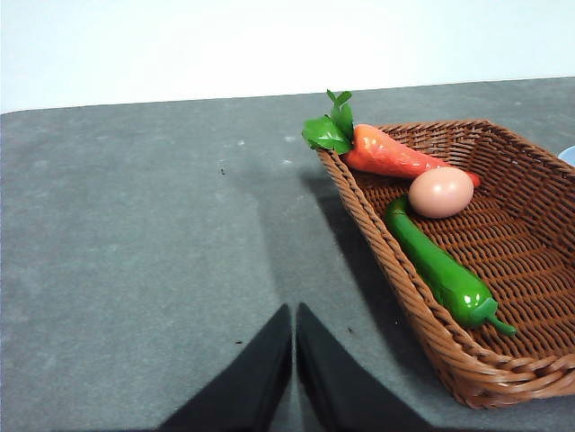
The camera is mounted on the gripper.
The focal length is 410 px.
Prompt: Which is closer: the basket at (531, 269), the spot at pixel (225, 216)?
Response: basket at (531, 269)

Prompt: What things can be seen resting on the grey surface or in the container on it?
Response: A wicker basket, a carrot, an egg and a green pepper.

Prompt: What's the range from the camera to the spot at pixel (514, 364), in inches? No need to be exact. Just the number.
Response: 7

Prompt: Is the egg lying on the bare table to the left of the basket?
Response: No, it's inside the basket.

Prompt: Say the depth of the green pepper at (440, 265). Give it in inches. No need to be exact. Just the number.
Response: 11

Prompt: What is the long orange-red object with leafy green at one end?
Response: It looks like a toy or artificial carrot.

